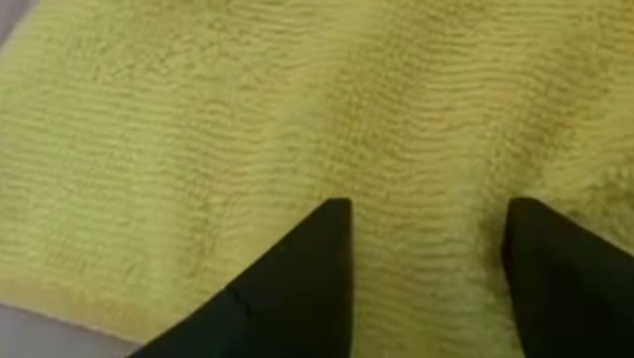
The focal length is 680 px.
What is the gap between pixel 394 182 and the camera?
11.5 cm

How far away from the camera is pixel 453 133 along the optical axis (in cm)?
11.4

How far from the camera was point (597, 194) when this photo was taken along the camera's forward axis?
105 millimetres

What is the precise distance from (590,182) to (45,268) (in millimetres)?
98

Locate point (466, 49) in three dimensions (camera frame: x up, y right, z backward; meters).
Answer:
(0.023, 0.027, -0.119)

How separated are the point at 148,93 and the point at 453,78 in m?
0.059

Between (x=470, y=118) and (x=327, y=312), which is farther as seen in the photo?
(x=470, y=118)

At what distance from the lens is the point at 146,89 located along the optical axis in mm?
135

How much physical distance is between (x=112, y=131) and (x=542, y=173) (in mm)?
80

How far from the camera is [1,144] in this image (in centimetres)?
13.9

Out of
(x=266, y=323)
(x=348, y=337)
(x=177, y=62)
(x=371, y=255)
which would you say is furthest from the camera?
(x=177, y=62)

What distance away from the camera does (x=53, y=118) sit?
5.45 inches

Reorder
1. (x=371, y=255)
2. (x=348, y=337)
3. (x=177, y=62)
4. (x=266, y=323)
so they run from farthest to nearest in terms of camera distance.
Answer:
(x=177, y=62), (x=371, y=255), (x=348, y=337), (x=266, y=323)

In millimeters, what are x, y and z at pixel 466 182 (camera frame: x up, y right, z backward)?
(0, 25, -111)

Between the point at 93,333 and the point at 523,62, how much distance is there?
0.296 feet

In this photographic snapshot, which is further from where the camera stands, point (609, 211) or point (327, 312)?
point (609, 211)

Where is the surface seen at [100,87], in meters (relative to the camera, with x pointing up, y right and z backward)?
(0.018, -0.042, -0.138)

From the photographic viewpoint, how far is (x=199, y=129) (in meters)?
0.130

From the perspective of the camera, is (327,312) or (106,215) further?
(106,215)

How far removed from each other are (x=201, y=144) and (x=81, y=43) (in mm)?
35

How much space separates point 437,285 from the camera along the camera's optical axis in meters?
0.109

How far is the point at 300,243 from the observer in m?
0.084

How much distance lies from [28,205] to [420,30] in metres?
0.081
